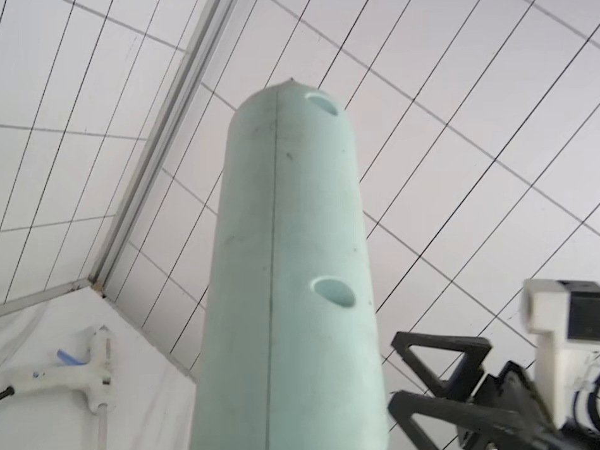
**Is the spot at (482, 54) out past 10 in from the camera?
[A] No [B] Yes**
[B]

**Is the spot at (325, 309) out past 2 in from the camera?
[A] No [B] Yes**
[B]

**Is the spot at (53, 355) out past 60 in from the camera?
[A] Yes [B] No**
[B]

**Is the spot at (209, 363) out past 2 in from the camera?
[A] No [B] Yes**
[B]

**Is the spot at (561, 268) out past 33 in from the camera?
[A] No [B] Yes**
[A]

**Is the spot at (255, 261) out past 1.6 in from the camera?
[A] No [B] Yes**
[B]

